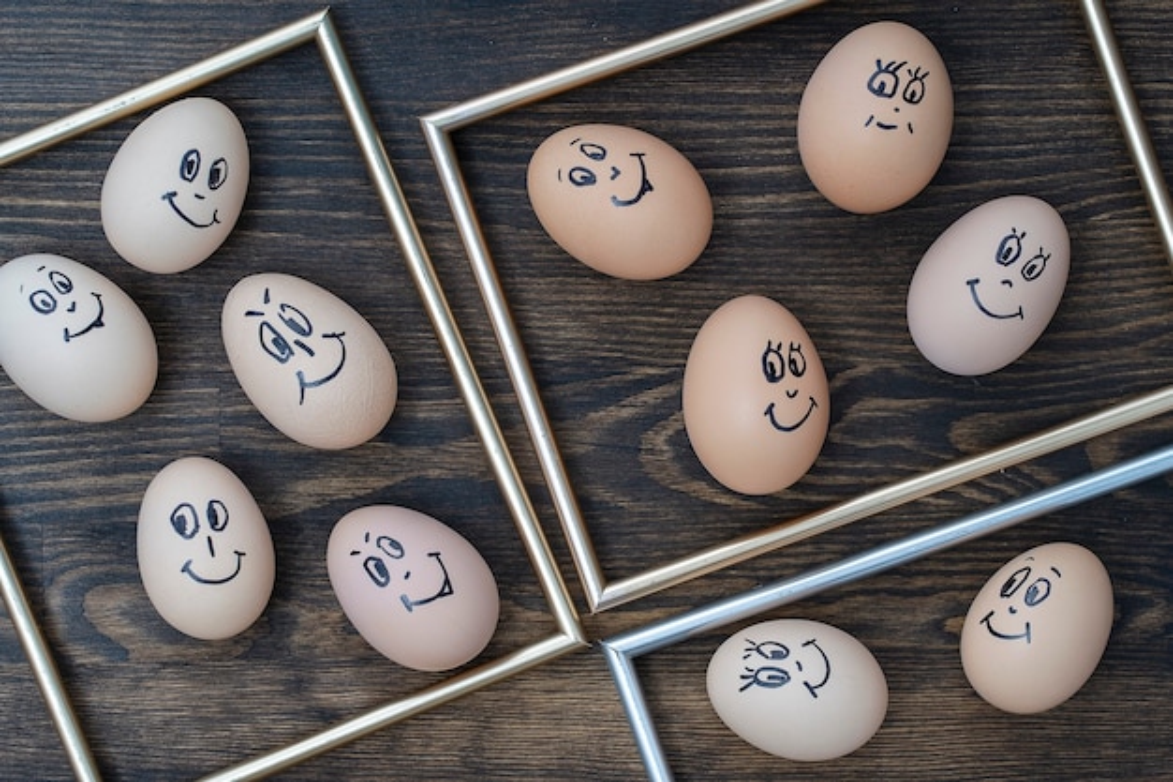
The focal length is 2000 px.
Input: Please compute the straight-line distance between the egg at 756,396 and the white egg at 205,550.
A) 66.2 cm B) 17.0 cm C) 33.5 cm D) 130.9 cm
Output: B) 17.0 cm
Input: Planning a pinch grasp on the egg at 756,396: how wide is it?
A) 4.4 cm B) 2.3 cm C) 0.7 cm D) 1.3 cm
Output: A) 4.4 cm
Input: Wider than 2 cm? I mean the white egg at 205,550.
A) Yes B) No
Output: A) Yes
